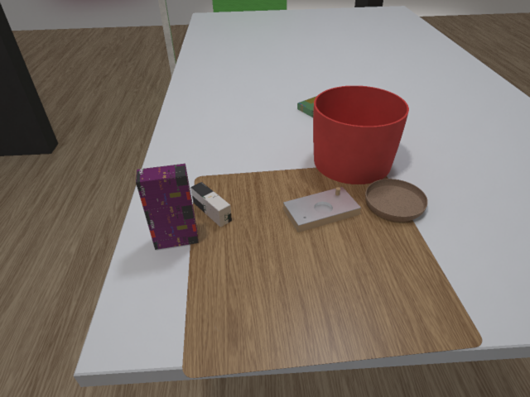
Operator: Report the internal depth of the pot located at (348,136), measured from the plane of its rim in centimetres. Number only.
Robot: 11.2
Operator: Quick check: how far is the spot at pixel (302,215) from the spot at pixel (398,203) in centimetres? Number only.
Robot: 16.3
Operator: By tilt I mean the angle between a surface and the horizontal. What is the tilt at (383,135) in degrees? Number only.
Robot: 88
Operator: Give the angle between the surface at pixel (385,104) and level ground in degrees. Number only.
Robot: 88
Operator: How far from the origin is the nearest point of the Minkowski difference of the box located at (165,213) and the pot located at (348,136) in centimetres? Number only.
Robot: 24.3
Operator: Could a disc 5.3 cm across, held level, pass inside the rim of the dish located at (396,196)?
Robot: Yep
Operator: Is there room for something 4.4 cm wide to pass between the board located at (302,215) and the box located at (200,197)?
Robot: Yep
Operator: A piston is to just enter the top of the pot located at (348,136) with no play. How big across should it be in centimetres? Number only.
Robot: 15.0
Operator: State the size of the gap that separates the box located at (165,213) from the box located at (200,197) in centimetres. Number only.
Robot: 3.0
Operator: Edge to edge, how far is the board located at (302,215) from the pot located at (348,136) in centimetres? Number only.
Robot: 2.8
